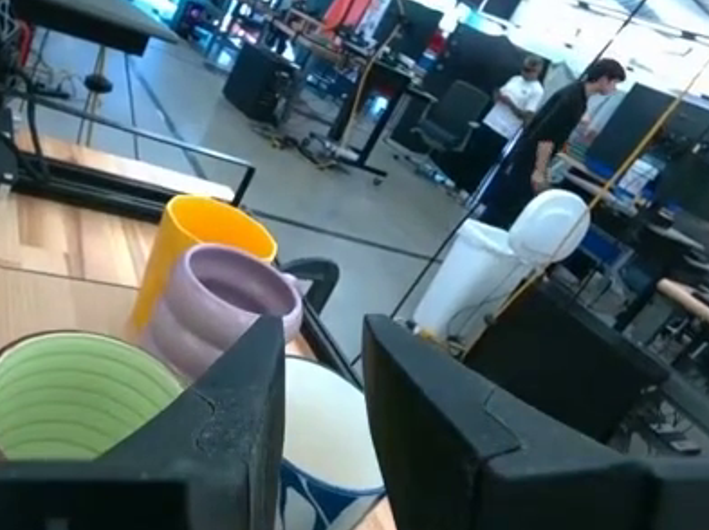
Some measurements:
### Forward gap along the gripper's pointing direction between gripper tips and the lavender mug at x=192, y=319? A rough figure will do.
Around 8 inches forward.

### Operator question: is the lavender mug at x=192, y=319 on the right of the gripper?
nope

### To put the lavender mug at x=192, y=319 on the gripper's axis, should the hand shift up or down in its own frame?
Move down.

